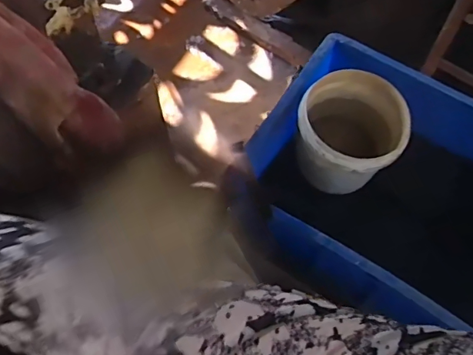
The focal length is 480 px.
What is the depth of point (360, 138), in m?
0.69
